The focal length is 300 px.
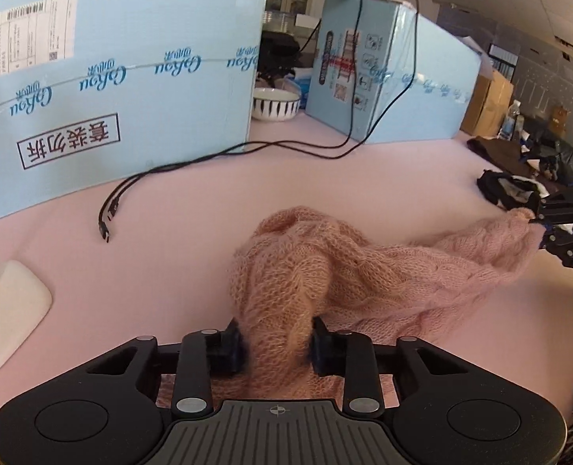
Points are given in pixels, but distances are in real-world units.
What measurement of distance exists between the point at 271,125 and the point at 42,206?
401 mm

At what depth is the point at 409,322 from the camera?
7.00 inches

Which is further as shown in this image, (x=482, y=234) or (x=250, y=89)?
(x=250, y=89)

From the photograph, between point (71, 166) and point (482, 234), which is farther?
point (71, 166)

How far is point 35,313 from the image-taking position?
16.1 cm

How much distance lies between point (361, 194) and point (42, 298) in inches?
14.57

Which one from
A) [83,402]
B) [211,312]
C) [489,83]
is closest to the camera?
[83,402]

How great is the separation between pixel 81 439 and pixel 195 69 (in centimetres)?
35.3

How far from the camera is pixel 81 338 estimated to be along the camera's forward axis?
16.4 cm

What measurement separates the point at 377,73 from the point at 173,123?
34.3cm

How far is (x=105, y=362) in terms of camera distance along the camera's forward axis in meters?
0.07

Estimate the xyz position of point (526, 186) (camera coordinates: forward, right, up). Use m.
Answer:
(0.443, 0.484, 0.100)

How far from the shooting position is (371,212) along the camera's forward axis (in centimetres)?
34.4

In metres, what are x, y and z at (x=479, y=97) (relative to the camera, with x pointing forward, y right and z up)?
(0.797, 0.682, 0.485)

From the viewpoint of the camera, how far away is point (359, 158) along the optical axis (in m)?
0.47

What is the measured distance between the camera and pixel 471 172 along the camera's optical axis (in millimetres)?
558

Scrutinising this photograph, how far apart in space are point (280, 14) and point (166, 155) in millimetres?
3102

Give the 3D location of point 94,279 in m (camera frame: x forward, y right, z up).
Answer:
(0.206, -0.160, -0.037)

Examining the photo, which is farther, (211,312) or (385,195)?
(385,195)

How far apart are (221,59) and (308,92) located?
356 mm

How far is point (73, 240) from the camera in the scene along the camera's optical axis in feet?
0.77

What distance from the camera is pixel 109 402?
52 millimetres

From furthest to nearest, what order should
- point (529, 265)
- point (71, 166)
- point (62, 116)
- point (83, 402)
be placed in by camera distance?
point (529, 265) → point (71, 166) → point (62, 116) → point (83, 402)
